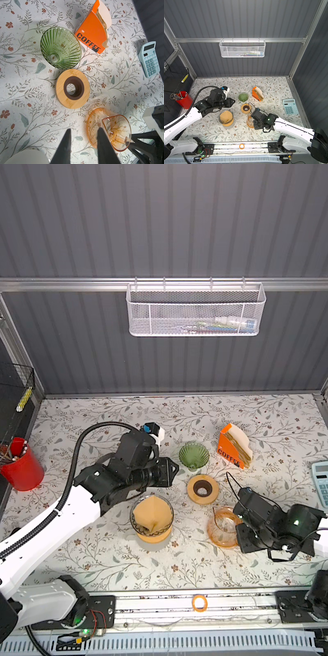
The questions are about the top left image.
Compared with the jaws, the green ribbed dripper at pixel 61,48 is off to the left.
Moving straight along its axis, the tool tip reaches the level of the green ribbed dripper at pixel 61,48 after 236 millimeters.
